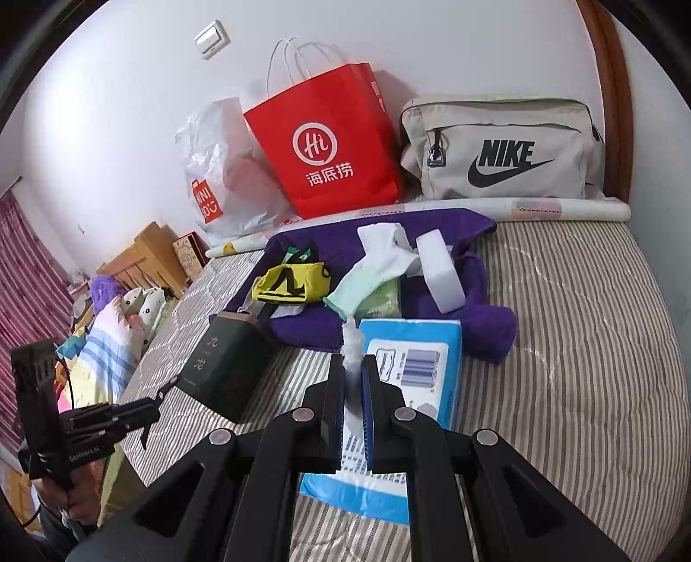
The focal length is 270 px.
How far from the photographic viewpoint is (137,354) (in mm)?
895

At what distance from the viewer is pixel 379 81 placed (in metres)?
0.392

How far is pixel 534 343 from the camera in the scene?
21.5cm

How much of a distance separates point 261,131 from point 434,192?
1.105ft

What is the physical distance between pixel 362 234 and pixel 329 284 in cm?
8.0

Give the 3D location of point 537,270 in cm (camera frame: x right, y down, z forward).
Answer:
(23.0, -2.9, 26.9)

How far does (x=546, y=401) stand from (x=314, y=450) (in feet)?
0.709

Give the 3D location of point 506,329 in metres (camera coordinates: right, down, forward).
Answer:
(0.132, 0.030, 0.196)

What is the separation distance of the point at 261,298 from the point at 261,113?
34.0cm

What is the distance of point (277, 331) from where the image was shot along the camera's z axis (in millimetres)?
304

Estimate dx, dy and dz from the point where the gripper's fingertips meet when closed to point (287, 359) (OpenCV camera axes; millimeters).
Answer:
(-80, 43, 185)

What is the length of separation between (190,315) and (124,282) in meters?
1.447

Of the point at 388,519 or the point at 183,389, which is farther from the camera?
the point at 183,389

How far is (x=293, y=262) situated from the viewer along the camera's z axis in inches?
16.02

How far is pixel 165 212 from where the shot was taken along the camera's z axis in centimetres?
81.2

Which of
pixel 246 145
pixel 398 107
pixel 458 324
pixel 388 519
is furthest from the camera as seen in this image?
pixel 246 145

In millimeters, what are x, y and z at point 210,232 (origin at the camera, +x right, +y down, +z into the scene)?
(-346, -152, 580)

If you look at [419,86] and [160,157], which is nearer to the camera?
[419,86]

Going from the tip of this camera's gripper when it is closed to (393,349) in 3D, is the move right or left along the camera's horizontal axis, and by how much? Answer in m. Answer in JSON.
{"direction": "right", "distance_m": 0.032}

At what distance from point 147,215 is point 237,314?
3.212 ft

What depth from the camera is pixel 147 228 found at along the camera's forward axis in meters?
0.804

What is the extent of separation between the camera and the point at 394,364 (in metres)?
0.193

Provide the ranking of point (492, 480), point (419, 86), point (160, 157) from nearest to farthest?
point (492, 480) < point (419, 86) < point (160, 157)

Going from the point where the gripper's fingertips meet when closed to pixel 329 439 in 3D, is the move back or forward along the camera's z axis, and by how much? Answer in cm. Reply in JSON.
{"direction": "back", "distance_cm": 5.8}

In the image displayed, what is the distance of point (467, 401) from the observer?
0.206 meters

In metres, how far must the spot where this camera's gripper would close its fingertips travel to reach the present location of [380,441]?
0.059

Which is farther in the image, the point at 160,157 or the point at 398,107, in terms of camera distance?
the point at 160,157
